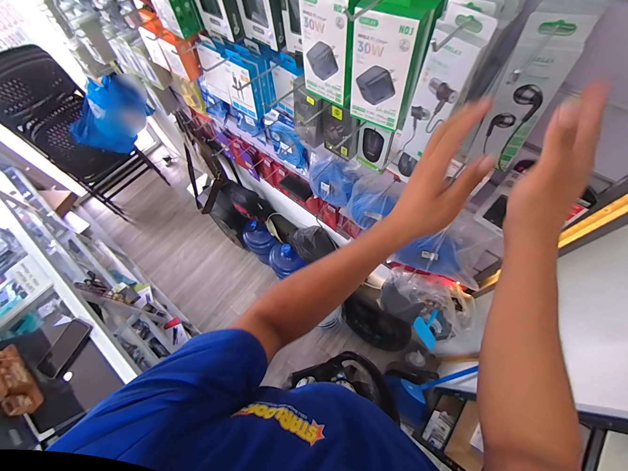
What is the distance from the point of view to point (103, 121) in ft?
5.88

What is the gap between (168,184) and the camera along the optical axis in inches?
92.22

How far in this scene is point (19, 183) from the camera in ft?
5.92

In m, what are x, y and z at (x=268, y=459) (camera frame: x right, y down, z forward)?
(-0.035, 0.172, 0.209)

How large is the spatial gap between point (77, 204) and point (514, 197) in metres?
2.82

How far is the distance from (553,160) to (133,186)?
8.535 feet

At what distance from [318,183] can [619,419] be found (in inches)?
35.35

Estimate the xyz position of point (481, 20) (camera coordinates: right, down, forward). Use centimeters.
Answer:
(17.9, -23.0, 29.1)

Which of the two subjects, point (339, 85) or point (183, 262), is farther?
point (183, 262)

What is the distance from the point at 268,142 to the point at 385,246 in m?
0.81

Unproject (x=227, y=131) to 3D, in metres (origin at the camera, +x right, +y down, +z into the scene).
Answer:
(-0.398, -0.478, 1.253)

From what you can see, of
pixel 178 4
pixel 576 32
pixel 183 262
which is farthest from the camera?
pixel 183 262

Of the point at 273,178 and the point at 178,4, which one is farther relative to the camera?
the point at 273,178

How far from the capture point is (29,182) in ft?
6.19

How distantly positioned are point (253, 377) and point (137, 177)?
2.43m

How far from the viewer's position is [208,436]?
0.21 metres

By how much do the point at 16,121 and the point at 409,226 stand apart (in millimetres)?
2393

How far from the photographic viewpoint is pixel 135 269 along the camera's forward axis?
1.90 metres

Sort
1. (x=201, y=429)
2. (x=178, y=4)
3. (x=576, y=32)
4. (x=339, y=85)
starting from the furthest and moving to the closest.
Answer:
(x=178, y=4) > (x=339, y=85) > (x=576, y=32) > (x=201, y=429)

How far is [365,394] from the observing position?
4.107 feet

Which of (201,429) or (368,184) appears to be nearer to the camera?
(201,429)

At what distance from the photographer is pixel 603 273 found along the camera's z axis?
2.157ft

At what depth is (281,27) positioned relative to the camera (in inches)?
21.67
